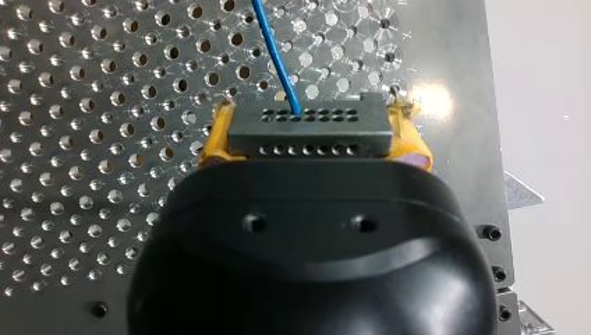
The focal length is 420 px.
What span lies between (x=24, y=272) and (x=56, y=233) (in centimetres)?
3.8

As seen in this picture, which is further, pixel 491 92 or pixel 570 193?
pixel 570 193

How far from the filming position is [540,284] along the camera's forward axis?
1.047ft

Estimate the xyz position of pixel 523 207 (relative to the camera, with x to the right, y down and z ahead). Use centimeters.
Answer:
(16.3, 2.5, 30.0)

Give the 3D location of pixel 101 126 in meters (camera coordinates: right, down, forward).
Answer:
(-0.122, -0.029, 0.265)

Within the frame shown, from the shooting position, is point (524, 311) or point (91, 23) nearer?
point (91, 23)

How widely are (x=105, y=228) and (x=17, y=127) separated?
8.3 centimetres

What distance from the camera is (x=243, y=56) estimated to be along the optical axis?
258 millimetres

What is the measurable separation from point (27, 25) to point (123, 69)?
6.2 centimetres

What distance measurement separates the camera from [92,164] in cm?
27.0

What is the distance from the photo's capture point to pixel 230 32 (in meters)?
0.255

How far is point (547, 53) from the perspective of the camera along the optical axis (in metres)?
0.277

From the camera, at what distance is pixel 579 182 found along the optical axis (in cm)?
29.8

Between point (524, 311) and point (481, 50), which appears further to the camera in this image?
point (524, 311)

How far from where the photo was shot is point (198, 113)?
10.40 inches

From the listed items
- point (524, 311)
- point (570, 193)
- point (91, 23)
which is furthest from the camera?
point (524, 311)

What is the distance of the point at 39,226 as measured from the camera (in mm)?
278

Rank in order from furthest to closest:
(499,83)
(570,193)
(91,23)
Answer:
(570,193) > (499,83) > (91,23)

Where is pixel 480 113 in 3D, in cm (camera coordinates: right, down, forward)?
(11.8, -3.7, 26.6)

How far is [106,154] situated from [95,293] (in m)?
0.098

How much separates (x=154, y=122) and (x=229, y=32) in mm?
73

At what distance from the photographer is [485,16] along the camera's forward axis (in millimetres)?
256

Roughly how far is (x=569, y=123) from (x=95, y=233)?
330mm
